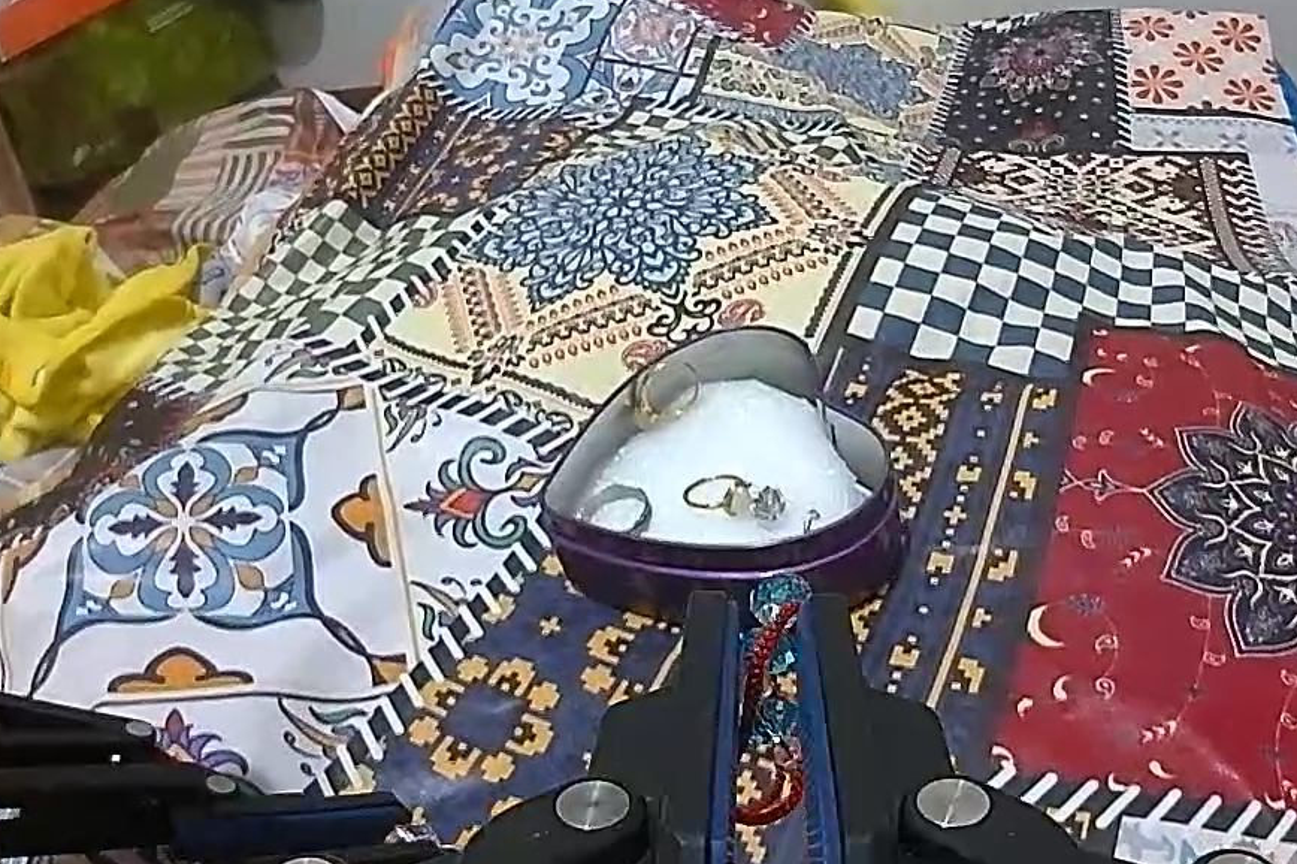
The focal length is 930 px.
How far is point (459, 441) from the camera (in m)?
0.322
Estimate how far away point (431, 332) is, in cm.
36.3
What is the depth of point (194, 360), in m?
0.452
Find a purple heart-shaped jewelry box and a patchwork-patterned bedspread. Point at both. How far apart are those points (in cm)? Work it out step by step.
Purple heart-shaped jewelry box: at (849, 558), depth ~ 24.2 cm
Patchwork-patterned bedspread: at (1190, 606), depth ~ 22.9 cm
Offset across the image ~ 9.5 cm
Depth offset = 24.2 - 22.9 = 1.3 cm
Straight-line distance = sqrt(offset across the image**2 + depth offset**2) = sqrt(9.5**2 + 1.3**2) = 9.6 cm
